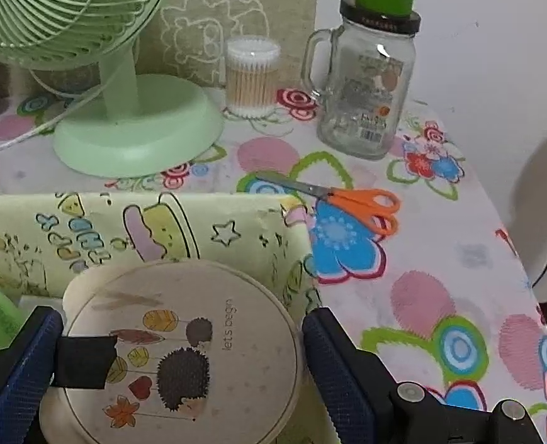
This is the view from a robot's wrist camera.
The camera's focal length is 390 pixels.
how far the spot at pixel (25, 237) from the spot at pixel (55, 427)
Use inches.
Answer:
approx. 4.5 inches
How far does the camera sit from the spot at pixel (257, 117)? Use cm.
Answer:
approx. 40.0 centimeters
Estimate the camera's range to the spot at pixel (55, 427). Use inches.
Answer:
approx. 3.4 inches
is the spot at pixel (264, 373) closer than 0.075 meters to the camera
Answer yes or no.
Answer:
no
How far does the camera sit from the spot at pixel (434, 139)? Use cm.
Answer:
approx. 41.1 centimeters
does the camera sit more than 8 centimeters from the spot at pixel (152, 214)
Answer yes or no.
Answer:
yes
